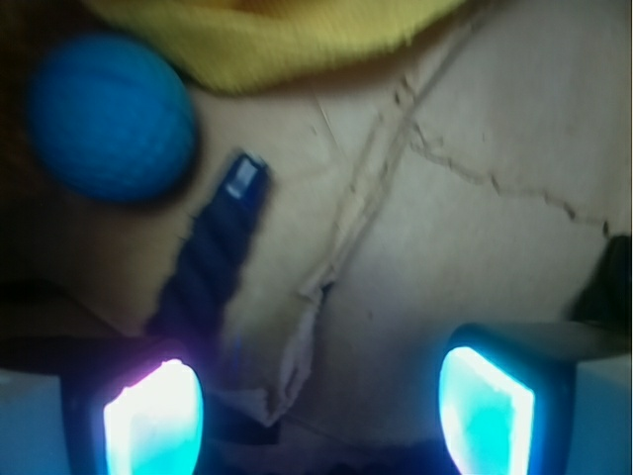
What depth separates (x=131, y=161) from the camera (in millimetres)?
89

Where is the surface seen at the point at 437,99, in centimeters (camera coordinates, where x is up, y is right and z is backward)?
(4.4, 4.2, -9.8)

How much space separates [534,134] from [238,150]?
0.303ft

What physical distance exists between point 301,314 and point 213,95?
3.15 inches

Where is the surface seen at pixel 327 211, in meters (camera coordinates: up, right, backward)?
(0.009, 0.009, -0.103)

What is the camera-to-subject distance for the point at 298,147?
0.105 meters

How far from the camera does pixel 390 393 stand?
0.320 feet

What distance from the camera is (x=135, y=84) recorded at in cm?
8.5

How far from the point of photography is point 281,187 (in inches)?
4.17

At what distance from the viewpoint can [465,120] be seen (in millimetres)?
97

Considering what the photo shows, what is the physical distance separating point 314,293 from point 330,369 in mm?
24

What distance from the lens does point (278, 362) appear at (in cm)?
10.4

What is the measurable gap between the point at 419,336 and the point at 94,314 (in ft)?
0.371

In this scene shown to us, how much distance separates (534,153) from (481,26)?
0.044m

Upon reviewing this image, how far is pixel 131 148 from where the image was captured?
8.7cm

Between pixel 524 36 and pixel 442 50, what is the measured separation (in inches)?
1.04

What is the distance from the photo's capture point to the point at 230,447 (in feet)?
0.343

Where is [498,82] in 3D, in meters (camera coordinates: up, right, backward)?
(0.049, 0.061, -0.095)
